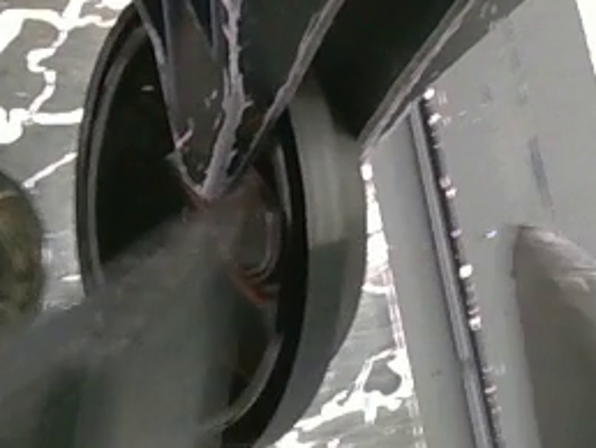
1. What's the distance to the spot at pixel (405, 139) from the camera position?
A) 49 centimetres B) 17 centimetres C) 29 centimetres
A
2. From the camera, how far is the spot at pixel (278, 135)?
A) 8 centimetres B) 14 centimetres
B
3. What margin of depth does the spot at pixel (553, 199) have over the spot at pixel (481, 21)?
A) 20 centimetres B) 10 centimetres C) 38 centimetres D) 5 centimetres
C
4. Which one is less deep in the scene, the spot at pixel (500, 206) or the spot at pixel (65, 409)?
A) the spot at pixel (500, 206) B) the spot at pixel (65, 409)
B
5. What depth would a depth sensor at the camera report for the spot at pixel (504, 310)?
A) 137 centimetres B) 29 centimetres C) 49 centimetres D) 82 centimetres
C
6. Find the distance between the spot at pixel (504, 310) and the spot at pixel (405, 139).
A) 6 centimetres B) 20 centimetres C) 11 centimetres
C
7. The spot at pixel (500, 206) and the spot at pixel (278, 135): distance?
A) 38 centimetres B) 23 centimetres C) 97 centimetres D) 60 centimetres
A
